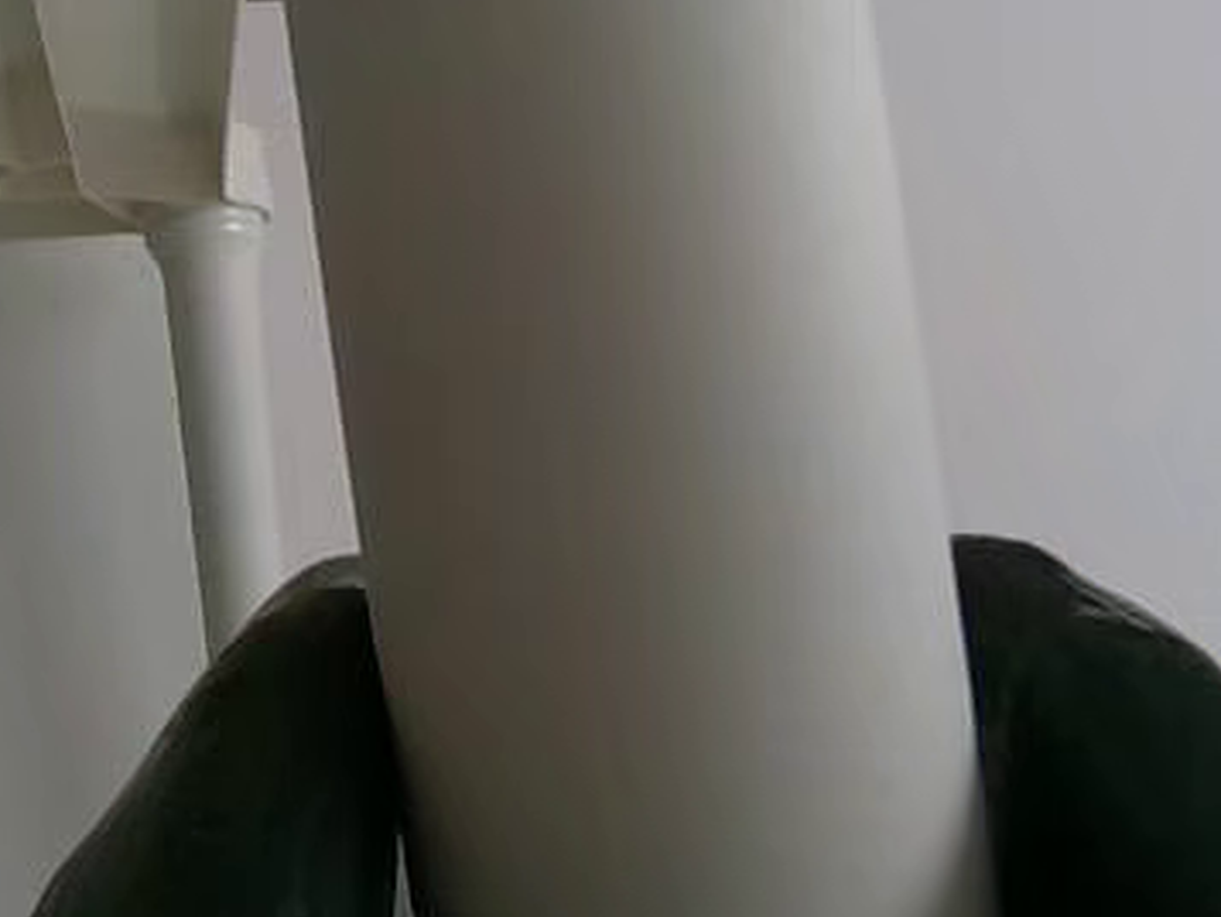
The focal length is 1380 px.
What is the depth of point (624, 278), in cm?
6.7
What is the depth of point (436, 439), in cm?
7.2
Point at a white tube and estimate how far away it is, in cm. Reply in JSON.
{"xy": [603, 172], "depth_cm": 6.7}
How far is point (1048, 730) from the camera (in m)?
0.07
